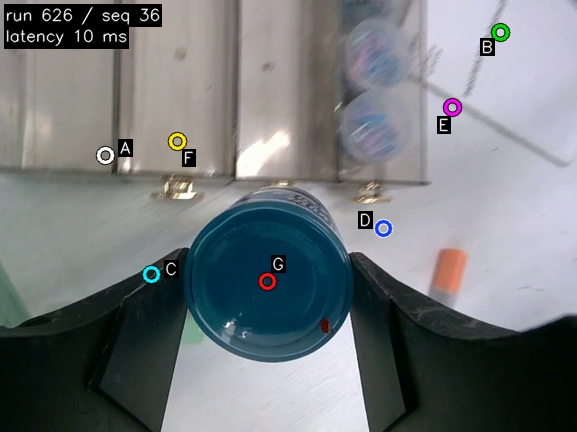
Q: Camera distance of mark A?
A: 29.4cm
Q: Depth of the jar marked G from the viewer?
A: 13.0cm
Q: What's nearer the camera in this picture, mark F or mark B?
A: mark F
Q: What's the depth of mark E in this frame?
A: 39.4cm
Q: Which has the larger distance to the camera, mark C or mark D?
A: mark D
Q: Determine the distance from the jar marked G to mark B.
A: 44.6cm
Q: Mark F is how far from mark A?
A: 5.9cm
